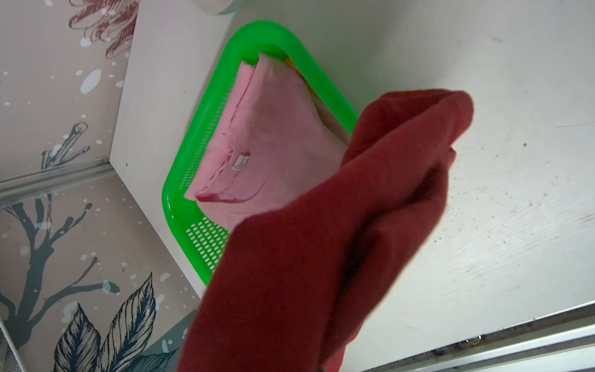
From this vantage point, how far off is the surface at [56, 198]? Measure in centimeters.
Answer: 68.7 centimeters.
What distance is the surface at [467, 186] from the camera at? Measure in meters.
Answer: 0.316 meters.
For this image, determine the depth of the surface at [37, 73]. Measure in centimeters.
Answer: 51.7 centimeters.
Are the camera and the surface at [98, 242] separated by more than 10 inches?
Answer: Yes.
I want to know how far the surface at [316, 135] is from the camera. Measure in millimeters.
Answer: 344 millimeters.
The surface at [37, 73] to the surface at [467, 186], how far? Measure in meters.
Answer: 0.721 meters.
